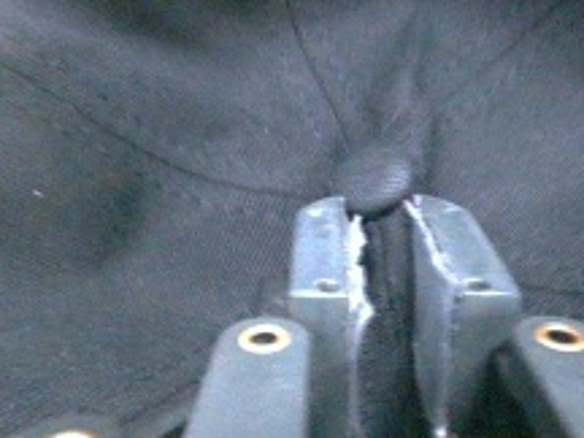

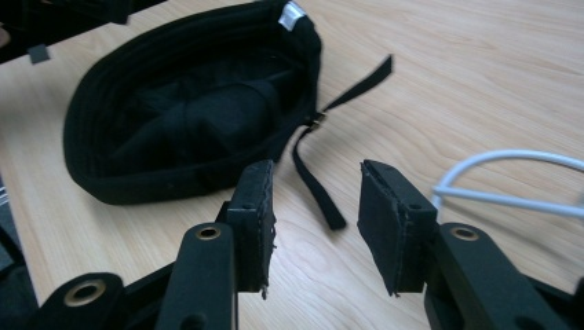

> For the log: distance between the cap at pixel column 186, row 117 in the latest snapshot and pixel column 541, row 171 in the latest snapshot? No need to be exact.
Around 236 millimetres
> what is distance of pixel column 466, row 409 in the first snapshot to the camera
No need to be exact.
Around 82 millimetres
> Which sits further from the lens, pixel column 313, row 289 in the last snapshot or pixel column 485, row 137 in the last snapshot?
Pixel column 485, row 137 in the last snapshot
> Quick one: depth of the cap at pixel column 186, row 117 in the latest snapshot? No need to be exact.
Around 201 millimetres
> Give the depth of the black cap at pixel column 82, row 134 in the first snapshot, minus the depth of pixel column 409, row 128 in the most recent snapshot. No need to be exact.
-94 millimetres
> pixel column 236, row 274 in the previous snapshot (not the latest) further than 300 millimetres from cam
No
